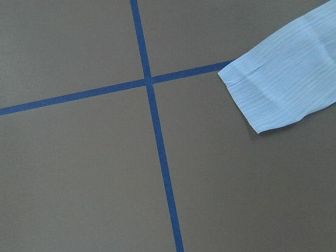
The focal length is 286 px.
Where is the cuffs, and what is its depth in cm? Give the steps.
Location: (284, 85)
Endpoints: (274, 32), (318, 110)
Apparent span = √((318 − 274)² + (110 − 32)²) = 90 px
True span ≈ 11.8 cm
Depth = focal length × true span ÷ apparent span = 286 × 11.8 ÷ 90 = 37.5 cm
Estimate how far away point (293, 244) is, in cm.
36.7
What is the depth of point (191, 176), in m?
0.38
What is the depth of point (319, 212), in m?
0.37
